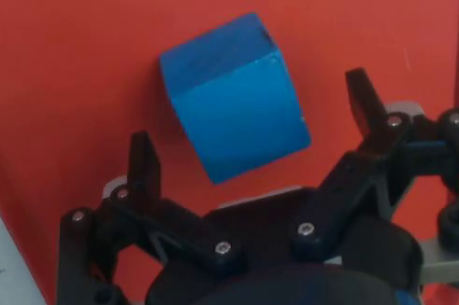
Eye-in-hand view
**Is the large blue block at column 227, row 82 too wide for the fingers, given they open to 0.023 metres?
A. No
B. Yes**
B

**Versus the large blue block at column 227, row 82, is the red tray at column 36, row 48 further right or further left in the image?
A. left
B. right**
A

